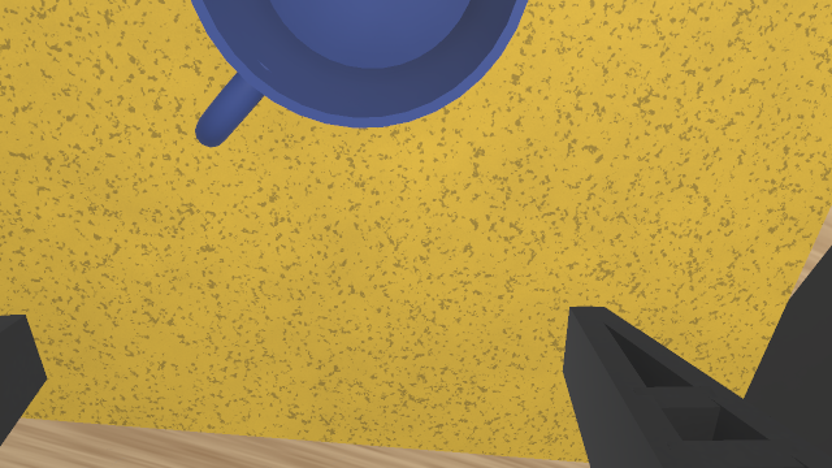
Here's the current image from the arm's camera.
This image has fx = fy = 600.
Input: What is the fingertip distance to the mug at (351, 57) in centimeters?
Output: Measured from the fingertips, the mug at (351, 57) is 18.4 centimetres away.
Input: distance gripper fingertips→the spot at pixel (63, 161) in centimeters?
Output: Measured from the fingertips, the spot at pixel (63, 161) is 23.0 centimetres away.
Input: how far left or right do the fingers have to go to be in line with the spot at pixel (278, 271)
Answer in centimeters.
Output: To line the gripper up with the spot at pixel (278, 271), it needs to move 4.9 centimetres to the left.
Input: From the jaws, how far left or right is the spot at pixel (570, 176) in centimeters?
Output: The lateral shift required before the jaws line up with the spot at pixel (570, 176) is 8.7 centimetres to the right.
Input: From the fingertips, how far forward (along the gripper axis) is the spot at pixel (278, 271) in centimeters?
Output: The axial distance from the jaws to the spot at pixel (278, 271) is 18.5 centimetres.
